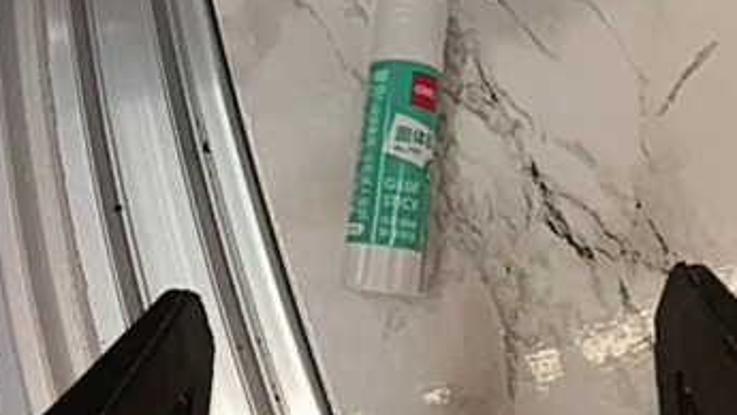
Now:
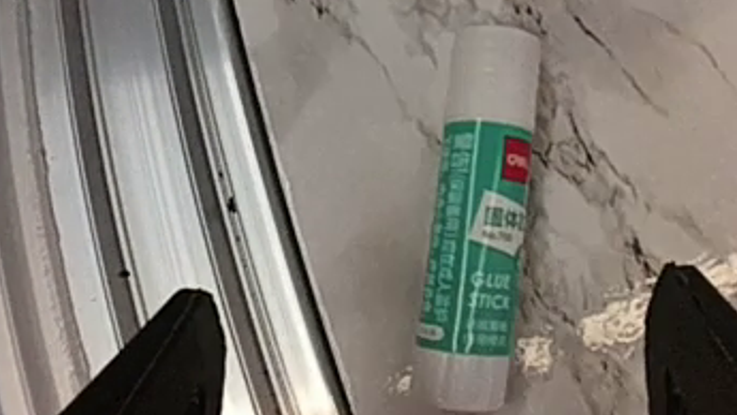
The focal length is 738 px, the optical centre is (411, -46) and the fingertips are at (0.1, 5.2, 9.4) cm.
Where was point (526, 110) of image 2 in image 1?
[434, 52]
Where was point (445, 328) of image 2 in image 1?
[365, 224]
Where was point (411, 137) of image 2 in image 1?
[347, 82]
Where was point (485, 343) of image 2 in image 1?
[398, 237]
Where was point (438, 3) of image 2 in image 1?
out of view
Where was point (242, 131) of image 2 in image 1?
[214, 84]
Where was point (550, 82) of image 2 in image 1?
[460, 35]
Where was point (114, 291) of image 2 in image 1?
[110, 226]
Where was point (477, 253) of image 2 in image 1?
[390, 163]
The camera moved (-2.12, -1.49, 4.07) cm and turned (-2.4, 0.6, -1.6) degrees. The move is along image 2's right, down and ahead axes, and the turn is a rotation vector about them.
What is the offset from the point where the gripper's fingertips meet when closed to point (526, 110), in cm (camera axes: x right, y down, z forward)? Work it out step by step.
Same point in image 1: (434, 52)
Lens distortion: small
Without the rotation = (434, 52) rotated by (2.4, -0.6, 1.6) degrees = (424, 21)
Parallax in x = 424 − 526 = -102 px
Pixels from centre = 424 − 411 = 13 px
Depth = (focal length × move right − pixels from centre × move ahead) / parallax = (738 × (-2.12) − 13 × 4.07) / (-102) = (-1564.56 − 52.91) / (-102) = -1617.47 / (-102) = 15.9 cm
Right of the camera = (x − centre x) × depth / focal length = (526 − 411) × 15.9 / 738 = 2.5 cm
Down from the camera = (y − centre y) × depth / focal length = (110 − (-46)) × 15.9 / 738 = 3.4 cm
From the fingertips = (right, down, depth) − fingertips = (2.5, 3.4, 15.9) − (0.1, 5.2, 9.4) = (2.4, -1.8, 6.5) cm
Between the fingers? no
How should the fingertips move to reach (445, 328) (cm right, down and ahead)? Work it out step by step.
Same point in image 1: (365, 224)
Lens distortion: too large to triangulate
Estimated depth ≈ 13.0 cm
Right of the camera ≈ 0.7 cm
Down from the camera ≈ 7.2 cm
From the fingertips = (right, down, depth) − fingertips = (0.7, 7.2, 13.0) − (0.1, 5.2, 9.4) = (0.6, 2.0, 3.6) cm
Between the fingers? no
